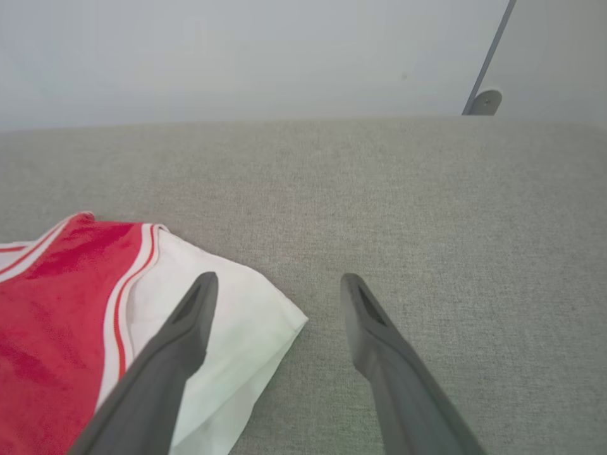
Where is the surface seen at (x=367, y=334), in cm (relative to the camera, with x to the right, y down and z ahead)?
(1.7, 2.8, 8.3)

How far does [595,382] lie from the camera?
0.612 feet

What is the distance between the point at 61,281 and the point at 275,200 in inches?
6.51

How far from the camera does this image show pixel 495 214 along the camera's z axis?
0.830 ft

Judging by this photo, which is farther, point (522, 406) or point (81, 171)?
point (81, 171)

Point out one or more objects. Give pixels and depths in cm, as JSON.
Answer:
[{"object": "dark slanted bar", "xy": [487, 57], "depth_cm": 44.9}, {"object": "pale wall", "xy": [186, 57], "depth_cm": 42.2}]

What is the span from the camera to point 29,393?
0.476 ft

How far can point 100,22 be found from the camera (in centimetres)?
37.8

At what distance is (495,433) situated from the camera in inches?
6.80

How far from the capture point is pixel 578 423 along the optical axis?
175mm

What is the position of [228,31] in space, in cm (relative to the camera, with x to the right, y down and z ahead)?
(-9.7, -25.5, 39.5)

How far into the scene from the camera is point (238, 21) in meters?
0.386

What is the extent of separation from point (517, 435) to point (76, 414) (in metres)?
0.231

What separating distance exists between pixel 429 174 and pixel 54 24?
50.5 centimetres

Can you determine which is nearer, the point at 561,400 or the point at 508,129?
the point at 561,400

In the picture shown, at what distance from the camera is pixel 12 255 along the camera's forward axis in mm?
218

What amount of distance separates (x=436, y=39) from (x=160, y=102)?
0.404 metres

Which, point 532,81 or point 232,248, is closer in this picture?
point 232,248
